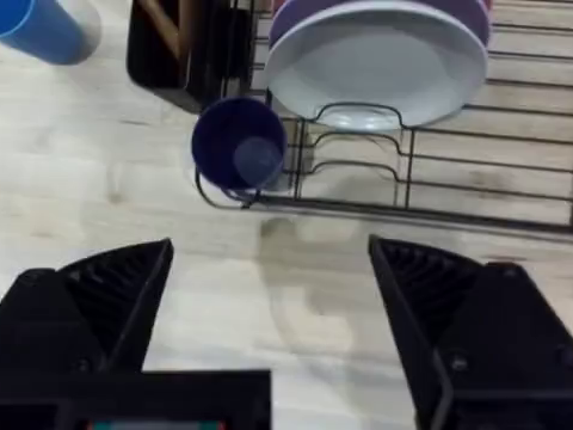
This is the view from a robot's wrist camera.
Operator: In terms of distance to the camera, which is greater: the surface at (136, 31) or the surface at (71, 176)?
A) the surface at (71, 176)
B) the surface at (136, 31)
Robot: A
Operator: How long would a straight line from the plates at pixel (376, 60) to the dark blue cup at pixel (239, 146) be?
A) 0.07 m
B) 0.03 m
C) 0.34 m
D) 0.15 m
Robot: D
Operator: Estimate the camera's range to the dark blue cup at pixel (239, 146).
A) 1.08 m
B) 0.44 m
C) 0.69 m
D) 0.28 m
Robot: B
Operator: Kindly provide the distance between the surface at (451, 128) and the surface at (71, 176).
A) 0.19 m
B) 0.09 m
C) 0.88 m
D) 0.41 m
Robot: D
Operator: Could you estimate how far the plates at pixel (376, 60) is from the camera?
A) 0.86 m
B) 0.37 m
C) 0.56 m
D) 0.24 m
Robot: B
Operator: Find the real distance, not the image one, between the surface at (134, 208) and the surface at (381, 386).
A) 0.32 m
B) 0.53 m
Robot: A
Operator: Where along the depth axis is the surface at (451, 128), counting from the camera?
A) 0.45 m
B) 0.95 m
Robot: A
